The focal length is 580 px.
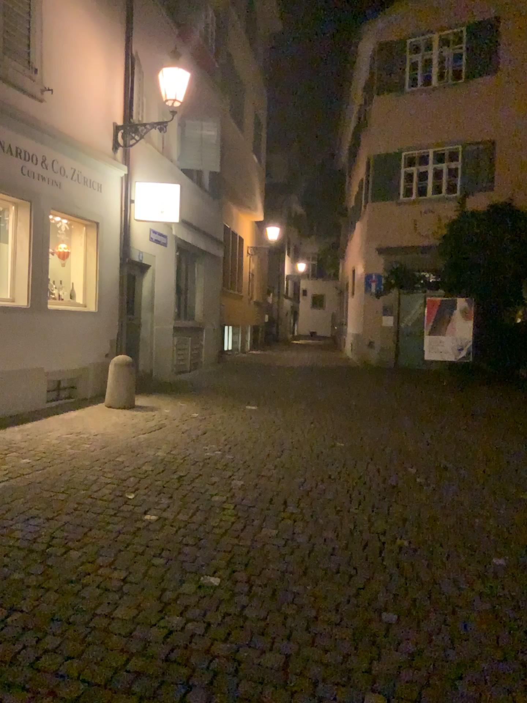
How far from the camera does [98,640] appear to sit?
8.34 feet

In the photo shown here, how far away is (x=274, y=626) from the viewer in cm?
274

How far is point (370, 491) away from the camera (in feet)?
16.0

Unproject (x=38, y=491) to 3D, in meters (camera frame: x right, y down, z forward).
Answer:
(-1.64, 1.08, 4.23)

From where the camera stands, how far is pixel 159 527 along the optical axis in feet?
12.5

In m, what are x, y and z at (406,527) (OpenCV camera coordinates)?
(1.03, 1.31, 4.14)

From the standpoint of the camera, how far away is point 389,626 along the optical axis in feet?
9.27

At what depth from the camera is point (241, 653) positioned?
8.25ft

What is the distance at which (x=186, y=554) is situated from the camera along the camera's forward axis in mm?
3441

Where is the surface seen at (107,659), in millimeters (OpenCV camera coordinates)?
(-649, 1316, 2416)

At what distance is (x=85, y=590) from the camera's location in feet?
9.66

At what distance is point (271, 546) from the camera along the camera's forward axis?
3.65m

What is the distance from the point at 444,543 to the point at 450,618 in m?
0.99

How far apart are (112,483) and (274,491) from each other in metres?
1.28
